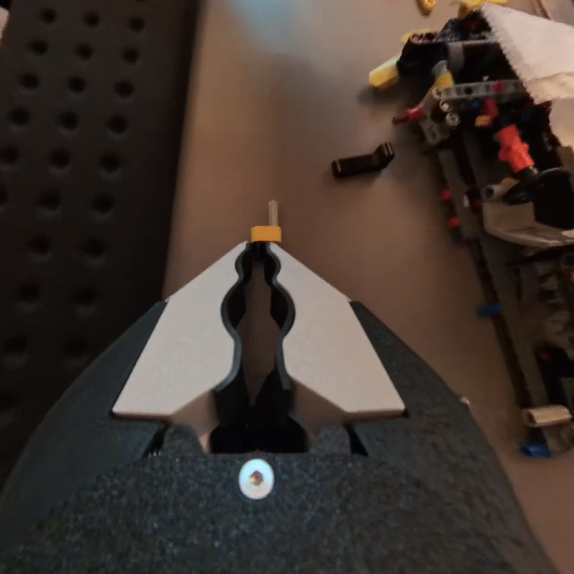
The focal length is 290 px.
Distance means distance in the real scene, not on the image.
point-to-point distance the spot at [216, 376]–the spot at [286, 423]: 8.1 cm
distance from camera to the spot at [508, 528]: 5.2 cm
the spot at [104, 382] z-depth: 6.7 cm
